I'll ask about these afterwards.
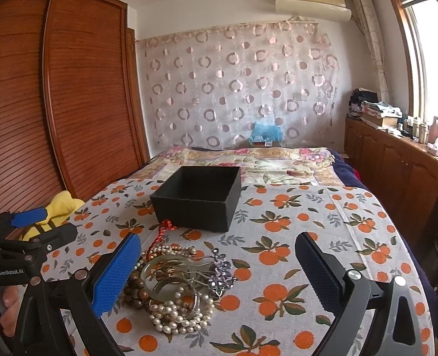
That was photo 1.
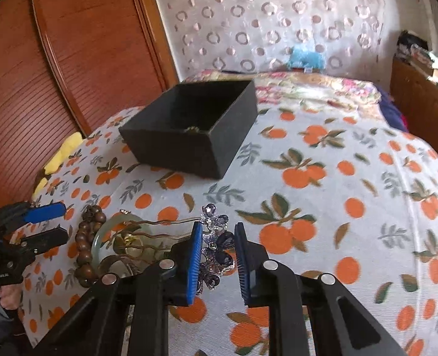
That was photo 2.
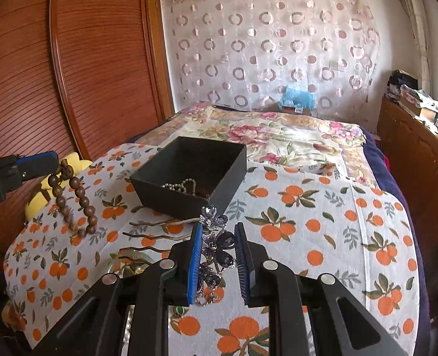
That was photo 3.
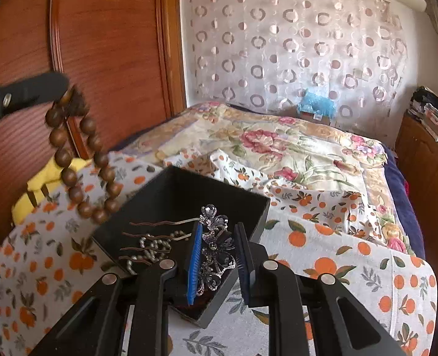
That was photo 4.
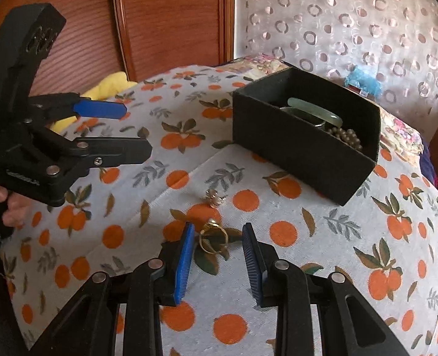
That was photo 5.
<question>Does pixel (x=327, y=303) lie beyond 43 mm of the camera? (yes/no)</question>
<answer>Yes</answer>
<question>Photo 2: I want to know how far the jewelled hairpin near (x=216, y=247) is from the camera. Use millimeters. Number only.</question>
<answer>115</answer>
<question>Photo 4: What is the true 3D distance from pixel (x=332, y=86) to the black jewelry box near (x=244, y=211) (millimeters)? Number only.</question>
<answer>1880</answer>
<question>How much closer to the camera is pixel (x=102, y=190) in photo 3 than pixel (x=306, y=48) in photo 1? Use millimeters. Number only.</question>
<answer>1235</answer>
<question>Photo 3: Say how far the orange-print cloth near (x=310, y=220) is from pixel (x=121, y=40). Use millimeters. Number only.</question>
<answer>1292</answer>
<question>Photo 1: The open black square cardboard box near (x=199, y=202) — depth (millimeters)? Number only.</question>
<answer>270</answer>
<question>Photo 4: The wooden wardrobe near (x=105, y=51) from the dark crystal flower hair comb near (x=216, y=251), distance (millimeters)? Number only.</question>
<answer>1043</answer>
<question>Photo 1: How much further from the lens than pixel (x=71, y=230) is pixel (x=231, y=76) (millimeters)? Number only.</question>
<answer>1755</answer>
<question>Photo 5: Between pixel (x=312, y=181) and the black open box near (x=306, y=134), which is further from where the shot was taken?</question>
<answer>pixel (x=312, y=181)</answer>
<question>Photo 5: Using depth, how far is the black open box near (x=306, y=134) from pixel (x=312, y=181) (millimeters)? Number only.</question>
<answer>44</answer>
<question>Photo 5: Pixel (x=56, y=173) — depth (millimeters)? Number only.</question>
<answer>61</answer>
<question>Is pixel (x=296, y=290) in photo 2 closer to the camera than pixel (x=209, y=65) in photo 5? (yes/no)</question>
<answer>Yes</answer>
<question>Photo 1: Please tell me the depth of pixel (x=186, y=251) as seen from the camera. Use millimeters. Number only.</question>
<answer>253</answer>
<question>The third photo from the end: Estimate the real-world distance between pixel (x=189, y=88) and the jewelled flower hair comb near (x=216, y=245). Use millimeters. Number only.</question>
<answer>2333</answer>
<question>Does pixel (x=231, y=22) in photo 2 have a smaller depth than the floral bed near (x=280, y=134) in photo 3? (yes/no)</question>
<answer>No</answer>
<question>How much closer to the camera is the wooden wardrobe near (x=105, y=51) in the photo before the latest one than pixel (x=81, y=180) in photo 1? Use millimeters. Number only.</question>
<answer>189</answer>
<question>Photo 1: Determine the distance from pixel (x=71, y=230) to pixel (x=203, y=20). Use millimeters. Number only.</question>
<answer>2421</answer>
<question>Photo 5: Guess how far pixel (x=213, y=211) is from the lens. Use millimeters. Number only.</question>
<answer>142</answer>
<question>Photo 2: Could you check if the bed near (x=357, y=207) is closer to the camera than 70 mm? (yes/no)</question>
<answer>No</answer>
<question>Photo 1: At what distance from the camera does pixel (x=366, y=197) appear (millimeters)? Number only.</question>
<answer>307</answer>
